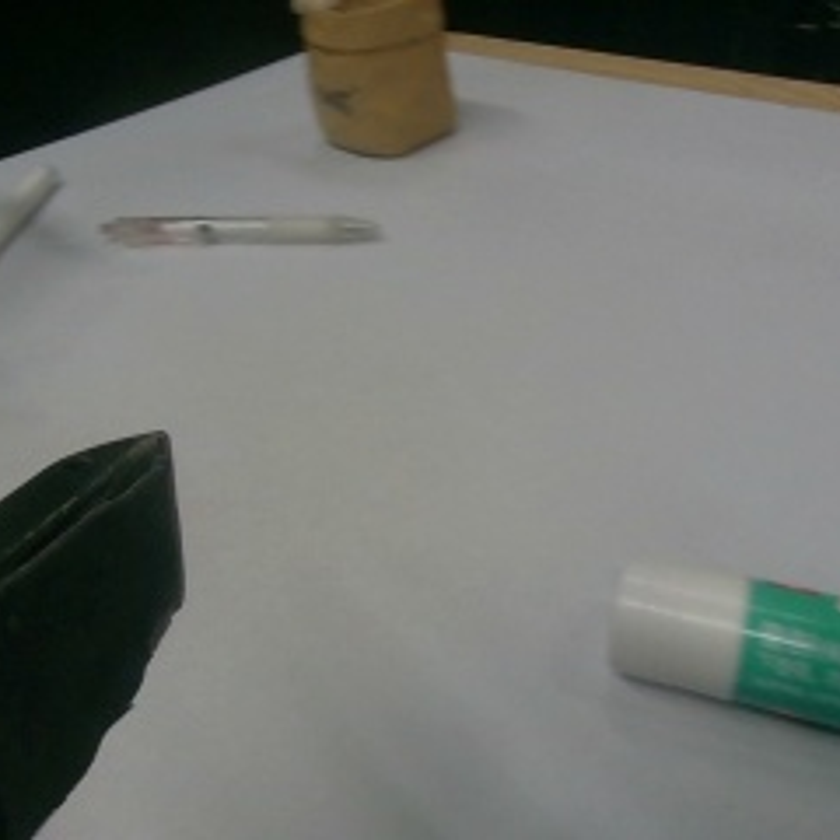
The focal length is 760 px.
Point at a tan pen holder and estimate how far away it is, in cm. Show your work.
Pixel: (376, 40)
Endpoints: (312, 86), (444, 68)
Span in the image = √((444 - 312)² + (86 - 68)²) = 133 px
Real span ≈ 7.3 cm
Depth = focal length × real span / span in the image = 760 × 7.3 / 133 = 41.7 cm
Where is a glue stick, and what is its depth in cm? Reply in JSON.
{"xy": [803, 656], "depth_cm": 14.2}
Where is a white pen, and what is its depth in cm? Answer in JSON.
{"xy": [141, 232], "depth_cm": 37.6}
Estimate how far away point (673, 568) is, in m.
0.16
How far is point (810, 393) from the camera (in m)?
0.23
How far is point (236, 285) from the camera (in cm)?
33.3
